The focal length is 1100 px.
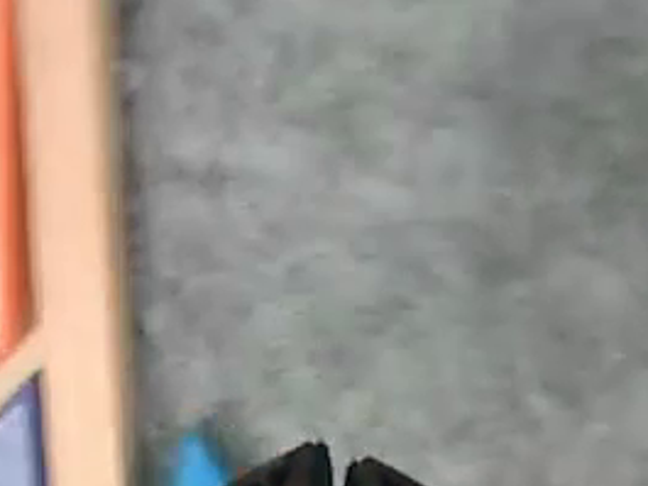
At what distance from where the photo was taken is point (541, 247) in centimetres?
14.9

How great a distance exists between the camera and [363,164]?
0.492 ft

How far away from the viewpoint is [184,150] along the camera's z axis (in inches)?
5.97

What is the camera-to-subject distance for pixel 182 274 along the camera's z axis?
0.505 feet

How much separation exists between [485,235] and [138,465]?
0.059 metres

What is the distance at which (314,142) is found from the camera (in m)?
0.150

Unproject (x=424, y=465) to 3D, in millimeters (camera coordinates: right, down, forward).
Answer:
(14, 32, 155)

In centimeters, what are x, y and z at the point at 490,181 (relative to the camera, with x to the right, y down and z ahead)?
(2.3, -0.8, 14.9)

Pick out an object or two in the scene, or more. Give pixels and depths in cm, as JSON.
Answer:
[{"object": "tray", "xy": [84, 164], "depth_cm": 14.5}]

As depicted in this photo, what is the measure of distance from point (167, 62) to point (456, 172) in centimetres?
4.1

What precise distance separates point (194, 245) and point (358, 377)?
0.029 m

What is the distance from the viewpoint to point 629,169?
147mm

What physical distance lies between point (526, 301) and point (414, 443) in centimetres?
2.6

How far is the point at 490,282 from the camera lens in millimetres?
151

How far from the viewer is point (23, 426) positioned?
151 millimetres
